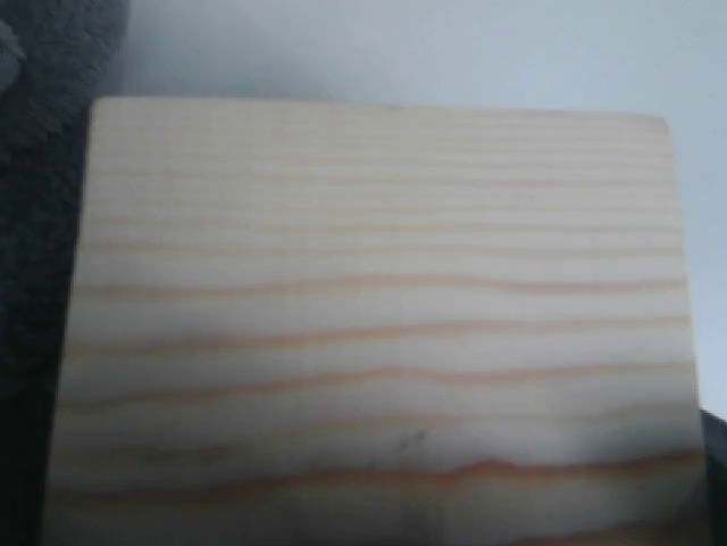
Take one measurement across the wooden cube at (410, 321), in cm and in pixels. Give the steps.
Real span ≈ 7.3 cm
Endpoints: (68, 321), (690, 321)
Apparent span = 690 - 68 = 622 px
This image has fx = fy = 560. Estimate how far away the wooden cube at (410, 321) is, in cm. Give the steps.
Distance = focal length * real span / apparent span = 560 * 7.3 / 622 = 6.6 cm
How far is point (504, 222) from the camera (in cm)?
7.0
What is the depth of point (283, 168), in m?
0.068
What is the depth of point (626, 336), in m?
0.069
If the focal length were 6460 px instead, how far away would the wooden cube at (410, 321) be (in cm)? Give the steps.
Distance = focal length * real span / apparent span = 6460 * 7.3 / 622 = 75.8 cm
